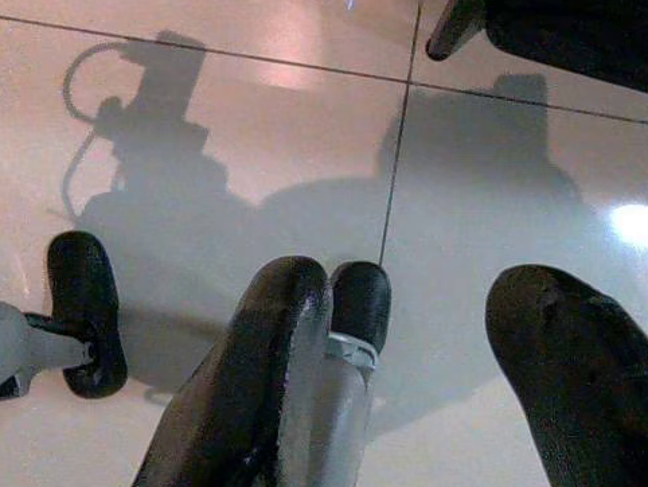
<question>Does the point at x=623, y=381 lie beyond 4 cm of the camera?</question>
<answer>yes</answer>
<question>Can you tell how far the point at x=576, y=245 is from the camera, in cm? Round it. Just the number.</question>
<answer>60</answer>
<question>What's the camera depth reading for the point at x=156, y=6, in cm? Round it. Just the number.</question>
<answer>63</answer>
